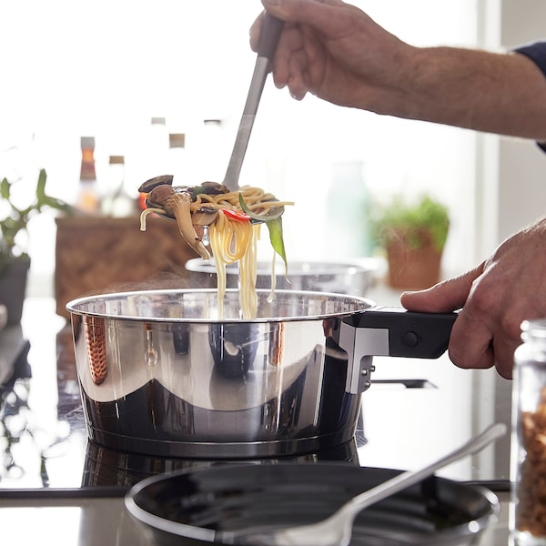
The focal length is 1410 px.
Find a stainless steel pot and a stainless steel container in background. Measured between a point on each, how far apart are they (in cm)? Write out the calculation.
Stainless steel pot: pixel (234, 369), depth ≈ 89.5 cm
Stainless steel container in background: pixel (297, 276), depth ≈ 140.5 cm
Offset in the image plane ≈ 7.5 cm
Depth offset = 140.5 - 89.5 = 51.0 cm
Straight-line distance = √(offset in the image plane² + depth offset²) = √(7.5² + 51.0²) = 51.5 cm
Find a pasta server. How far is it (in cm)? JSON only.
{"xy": [254, 96], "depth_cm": 106.4}
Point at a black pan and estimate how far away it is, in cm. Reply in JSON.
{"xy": [306, 503], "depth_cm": 76.0}
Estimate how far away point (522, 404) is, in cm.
73.0
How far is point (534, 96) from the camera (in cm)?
133.1
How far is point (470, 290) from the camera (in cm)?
96.1
